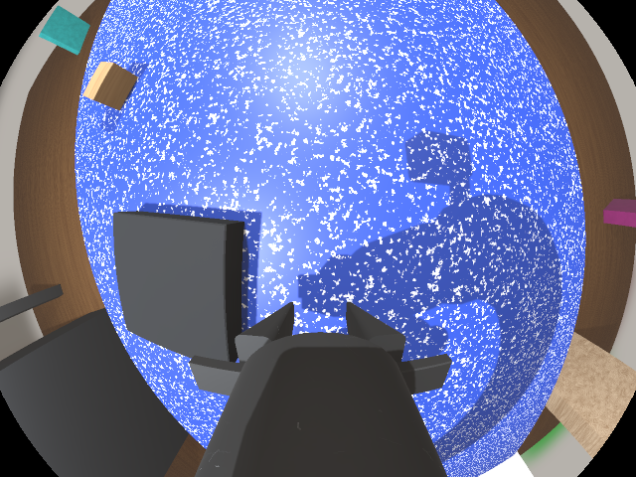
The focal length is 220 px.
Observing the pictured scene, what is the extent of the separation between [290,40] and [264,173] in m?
0.108

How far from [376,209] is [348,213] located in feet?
0.057

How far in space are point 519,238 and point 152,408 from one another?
149.9 cm

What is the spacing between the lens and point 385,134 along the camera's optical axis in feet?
0.401

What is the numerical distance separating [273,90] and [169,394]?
1.007 feet

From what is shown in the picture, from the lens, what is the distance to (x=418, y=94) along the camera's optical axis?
0.117 metres

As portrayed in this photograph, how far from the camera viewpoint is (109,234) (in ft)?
0.456

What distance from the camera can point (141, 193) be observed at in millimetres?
133

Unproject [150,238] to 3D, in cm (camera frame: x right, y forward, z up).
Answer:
(-10.4, 10.8, 0.0)

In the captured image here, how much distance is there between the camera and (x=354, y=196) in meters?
0.128

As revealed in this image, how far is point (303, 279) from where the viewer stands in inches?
5.35

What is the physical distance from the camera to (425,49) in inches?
4.33

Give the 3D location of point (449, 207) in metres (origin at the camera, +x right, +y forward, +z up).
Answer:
(0.087, 0.126, 0.021)

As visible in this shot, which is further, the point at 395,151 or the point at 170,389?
the point at 170,389

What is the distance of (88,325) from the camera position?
555mm

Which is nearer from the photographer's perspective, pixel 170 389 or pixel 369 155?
pixel 369 155

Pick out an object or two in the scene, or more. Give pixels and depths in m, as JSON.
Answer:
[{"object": "box", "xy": [181, 280], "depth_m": 0.111}, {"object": "block", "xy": [120, 92], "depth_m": 0.111}]

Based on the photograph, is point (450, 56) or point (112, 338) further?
point (112, 338)
